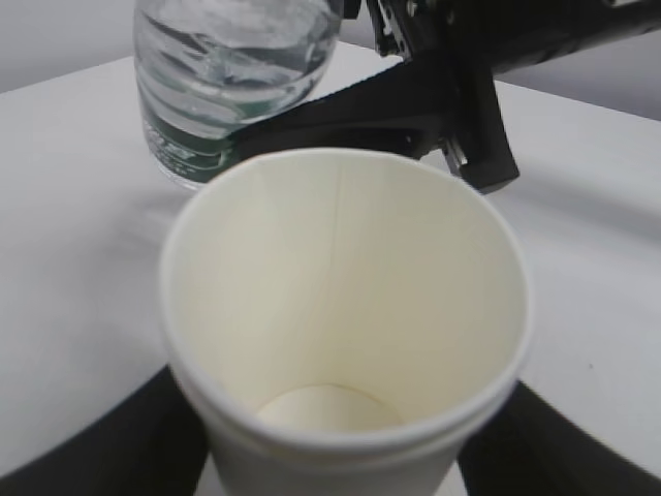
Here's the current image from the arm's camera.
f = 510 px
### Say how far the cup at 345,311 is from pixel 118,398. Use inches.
3.8 inches

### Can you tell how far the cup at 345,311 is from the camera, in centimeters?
14.2 centimeters

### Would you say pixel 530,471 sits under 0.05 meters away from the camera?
No

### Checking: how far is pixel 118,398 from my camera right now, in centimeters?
18.3 centimeters

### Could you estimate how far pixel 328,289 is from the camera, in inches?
5.4 inches

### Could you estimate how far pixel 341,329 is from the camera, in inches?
5.8 inches

